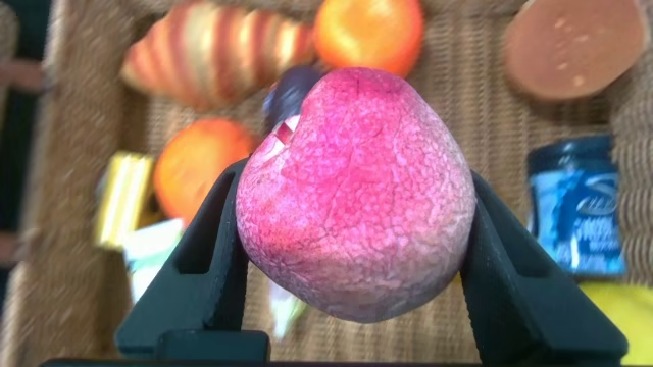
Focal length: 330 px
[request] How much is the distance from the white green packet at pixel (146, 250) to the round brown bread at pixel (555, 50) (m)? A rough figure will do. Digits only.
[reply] 0.29
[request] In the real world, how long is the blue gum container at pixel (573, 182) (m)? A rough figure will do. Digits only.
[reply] 0.08
